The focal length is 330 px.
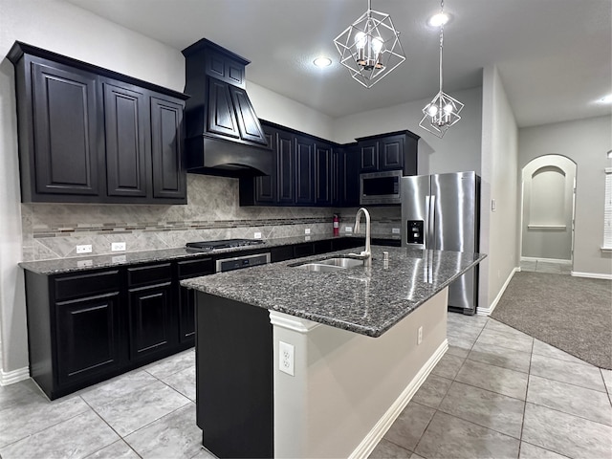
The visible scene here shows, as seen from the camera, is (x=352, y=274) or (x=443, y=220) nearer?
(x=352, y=274)

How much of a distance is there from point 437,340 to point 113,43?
3.88 m

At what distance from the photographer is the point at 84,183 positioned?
8.21ft

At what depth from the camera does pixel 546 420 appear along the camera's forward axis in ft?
6.57

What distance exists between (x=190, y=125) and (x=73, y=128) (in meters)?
1.01

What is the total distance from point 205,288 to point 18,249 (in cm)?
191

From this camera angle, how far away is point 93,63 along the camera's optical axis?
280 centimetres

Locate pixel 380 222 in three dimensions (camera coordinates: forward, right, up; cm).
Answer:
(536, 122, 12)

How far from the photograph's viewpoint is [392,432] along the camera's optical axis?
189cm

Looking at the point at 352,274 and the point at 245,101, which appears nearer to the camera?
the point at 352,274

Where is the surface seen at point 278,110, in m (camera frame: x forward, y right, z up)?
(4.79, -0.40, 1.74)

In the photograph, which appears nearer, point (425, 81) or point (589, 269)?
point (425, 81)

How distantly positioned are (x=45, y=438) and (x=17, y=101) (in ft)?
7.46

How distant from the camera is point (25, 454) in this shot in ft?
5.61

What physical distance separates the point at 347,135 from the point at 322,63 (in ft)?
7.16

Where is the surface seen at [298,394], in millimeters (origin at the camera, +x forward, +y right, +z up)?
(1289, -28, -651)

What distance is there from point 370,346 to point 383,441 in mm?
572

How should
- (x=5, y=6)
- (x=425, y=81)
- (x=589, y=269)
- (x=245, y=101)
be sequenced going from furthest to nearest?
(x=589, y=269) → (x=425, y=81) → (x=245, y=101) → (x=5, y=6)

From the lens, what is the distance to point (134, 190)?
9.20ft

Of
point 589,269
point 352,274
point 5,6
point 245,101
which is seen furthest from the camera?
point 589,269

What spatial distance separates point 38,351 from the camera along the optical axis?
7.75 ft

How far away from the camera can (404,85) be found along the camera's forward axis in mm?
4383

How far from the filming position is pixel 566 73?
159 inches
